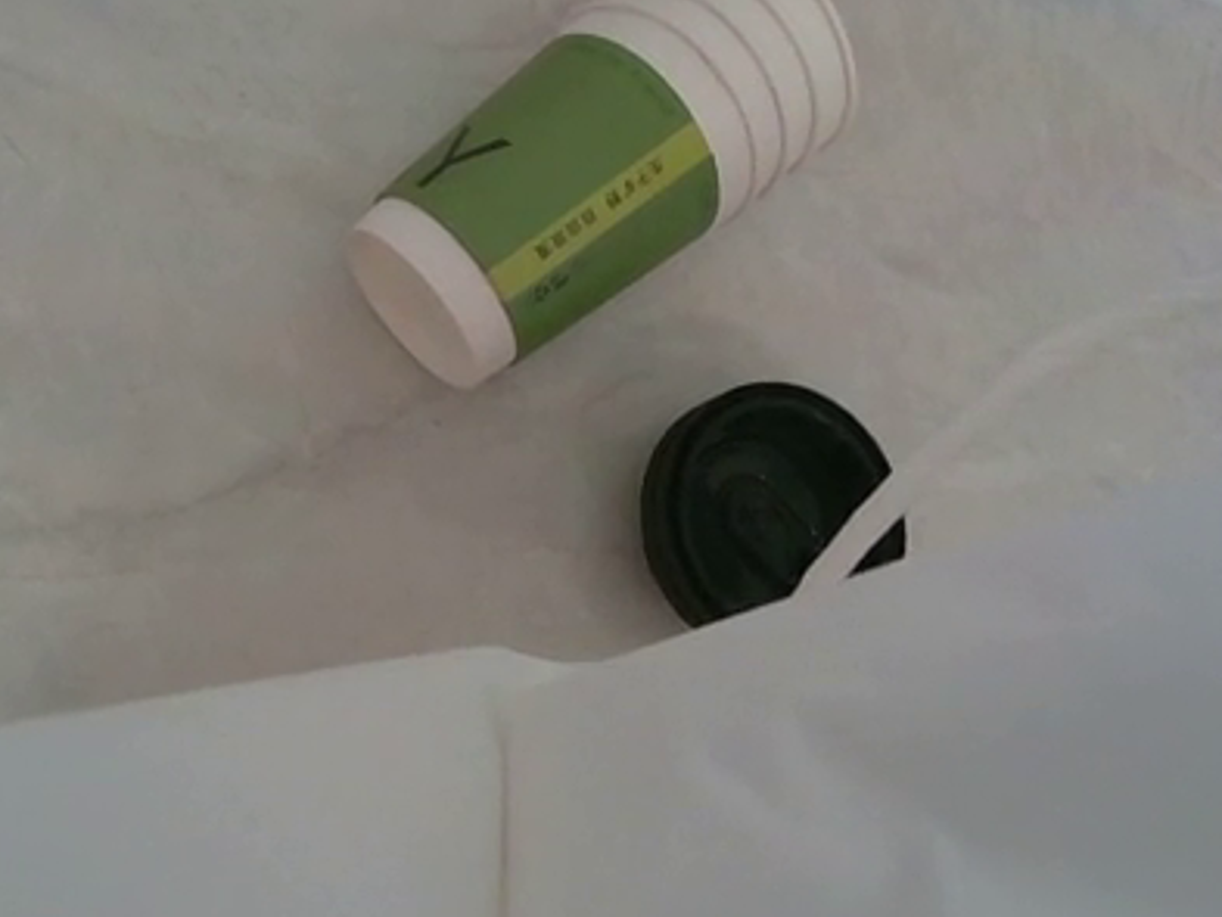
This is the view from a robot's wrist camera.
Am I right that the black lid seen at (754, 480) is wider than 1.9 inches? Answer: Yep
